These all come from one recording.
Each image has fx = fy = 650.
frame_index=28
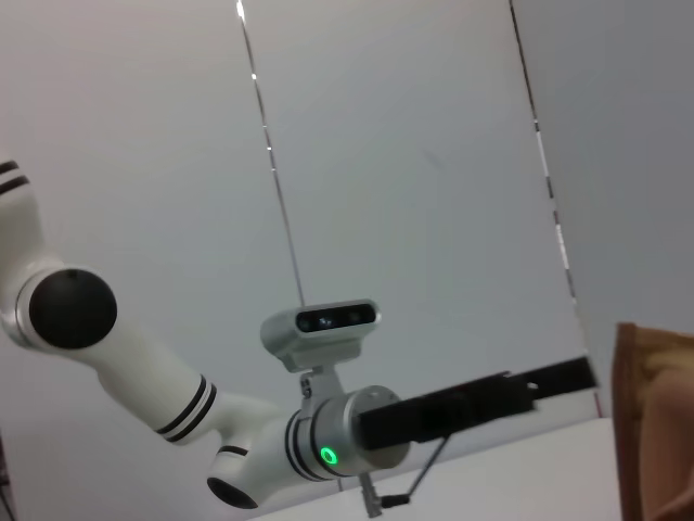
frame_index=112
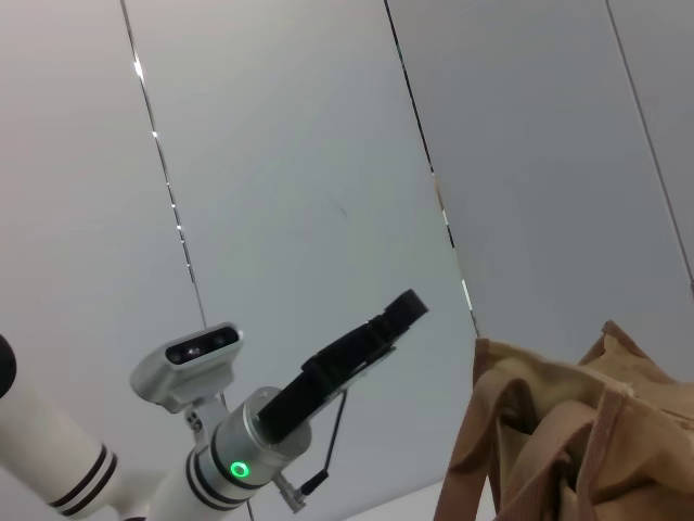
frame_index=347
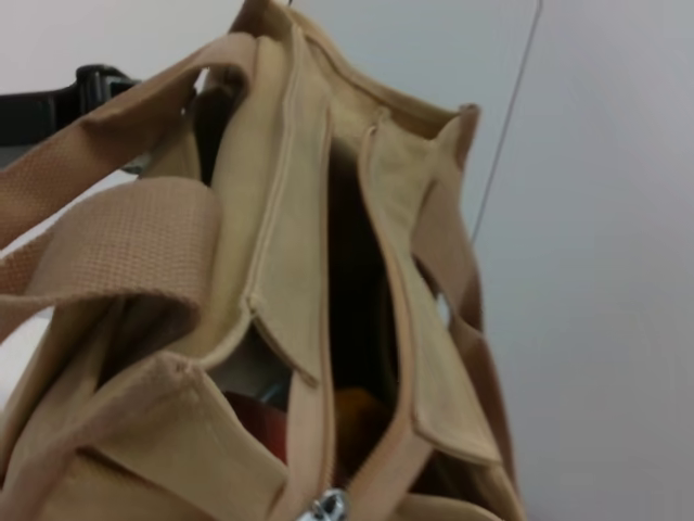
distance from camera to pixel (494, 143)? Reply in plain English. I'd say 25.2 in.
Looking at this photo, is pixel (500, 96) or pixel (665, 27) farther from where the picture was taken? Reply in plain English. That would be pixel (500, 96).
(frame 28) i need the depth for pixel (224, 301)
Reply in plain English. Looks like 34.5 in.
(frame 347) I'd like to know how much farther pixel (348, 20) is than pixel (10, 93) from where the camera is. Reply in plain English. Approximately 4.2 in.
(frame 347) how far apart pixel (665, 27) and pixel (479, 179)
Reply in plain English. They're about 7.9 in apart.
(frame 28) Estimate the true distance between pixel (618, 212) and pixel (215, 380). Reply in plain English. Roughly 22.5 in.
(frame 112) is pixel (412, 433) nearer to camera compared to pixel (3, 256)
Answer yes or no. No
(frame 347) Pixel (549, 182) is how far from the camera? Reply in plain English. Close to 23.5 in.
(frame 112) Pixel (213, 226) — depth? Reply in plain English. It's 35.9 in away.
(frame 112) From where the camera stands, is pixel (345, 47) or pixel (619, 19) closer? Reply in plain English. pixel (619, 19)
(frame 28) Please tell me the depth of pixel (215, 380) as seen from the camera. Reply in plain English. Its depth is about 34.1 in.
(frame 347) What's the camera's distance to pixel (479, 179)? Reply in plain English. About 25.5 in from the camera.
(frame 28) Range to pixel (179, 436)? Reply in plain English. About 20.4 in.
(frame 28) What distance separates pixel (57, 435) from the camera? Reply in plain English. It's roughly 32.2 in from the lens.
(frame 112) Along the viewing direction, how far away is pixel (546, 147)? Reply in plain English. It's about 31.8 in away.
